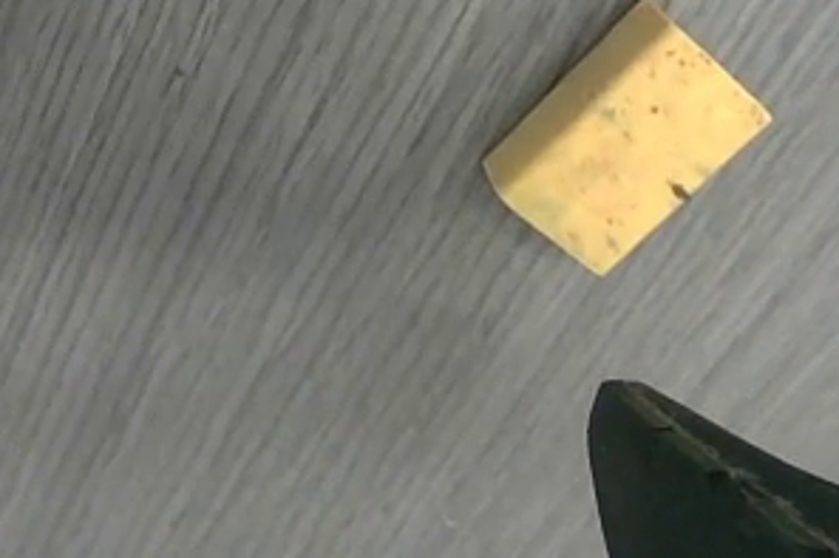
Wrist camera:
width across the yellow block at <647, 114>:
3.1 centimetres.
